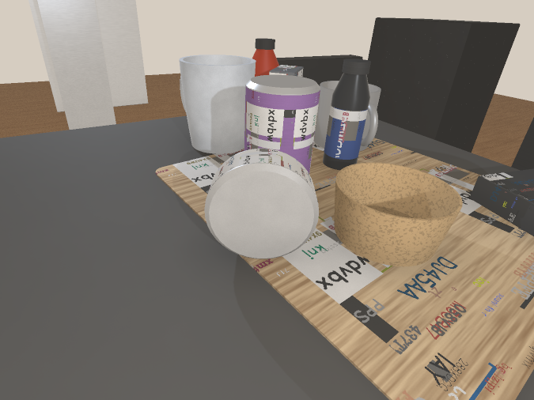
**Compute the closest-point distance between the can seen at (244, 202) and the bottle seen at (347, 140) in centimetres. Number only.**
15.6

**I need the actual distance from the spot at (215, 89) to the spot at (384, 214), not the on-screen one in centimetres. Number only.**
25.5

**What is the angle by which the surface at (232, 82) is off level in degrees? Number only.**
87

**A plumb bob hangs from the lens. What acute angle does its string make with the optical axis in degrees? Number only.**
59

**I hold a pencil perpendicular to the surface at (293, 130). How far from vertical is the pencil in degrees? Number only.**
90

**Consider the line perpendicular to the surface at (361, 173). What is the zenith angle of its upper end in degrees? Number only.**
84

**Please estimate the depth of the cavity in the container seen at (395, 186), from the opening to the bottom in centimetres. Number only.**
4.5

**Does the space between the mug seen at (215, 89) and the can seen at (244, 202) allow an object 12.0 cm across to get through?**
yes

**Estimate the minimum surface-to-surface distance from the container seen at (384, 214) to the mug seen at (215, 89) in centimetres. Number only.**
17.6

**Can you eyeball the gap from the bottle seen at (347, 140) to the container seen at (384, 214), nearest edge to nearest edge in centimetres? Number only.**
8.2

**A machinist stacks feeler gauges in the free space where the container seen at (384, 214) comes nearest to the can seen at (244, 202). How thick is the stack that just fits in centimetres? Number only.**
2.3

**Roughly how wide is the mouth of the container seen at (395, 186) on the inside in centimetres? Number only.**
9.5

